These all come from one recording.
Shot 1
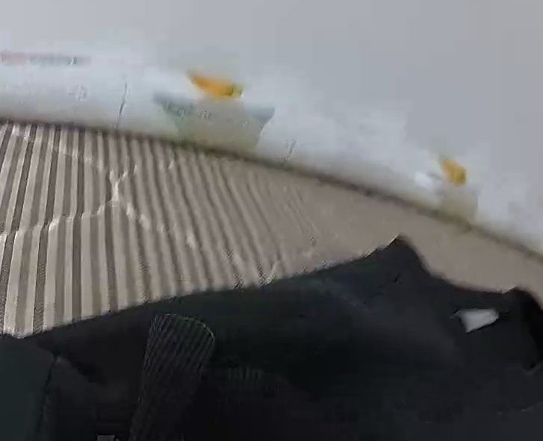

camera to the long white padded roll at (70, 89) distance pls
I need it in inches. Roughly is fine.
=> It's roughly 10 inches from the lens.
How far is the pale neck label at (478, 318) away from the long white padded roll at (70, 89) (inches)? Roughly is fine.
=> Just about 12 inches.
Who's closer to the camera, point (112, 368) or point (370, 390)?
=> Point (112, 368) sits closer.
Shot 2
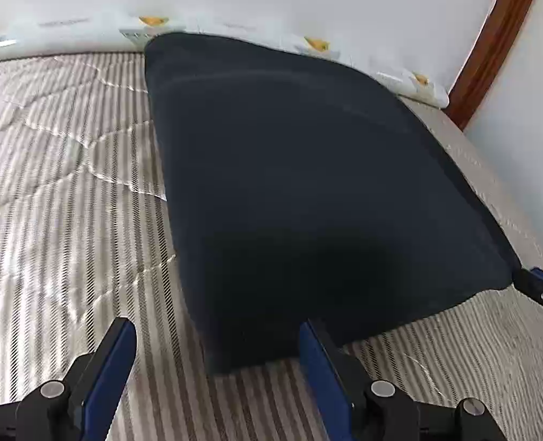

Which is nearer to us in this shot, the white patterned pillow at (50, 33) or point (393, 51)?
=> Looks like the white patterned pillow at (50, 33).
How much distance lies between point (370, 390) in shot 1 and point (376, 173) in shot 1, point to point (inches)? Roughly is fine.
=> Looks like 9 inches.
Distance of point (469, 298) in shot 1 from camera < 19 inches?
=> Yes.
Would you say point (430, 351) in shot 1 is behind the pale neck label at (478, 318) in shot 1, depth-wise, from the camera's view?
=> No.
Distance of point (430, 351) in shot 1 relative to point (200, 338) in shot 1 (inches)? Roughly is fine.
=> roughly 6 inches
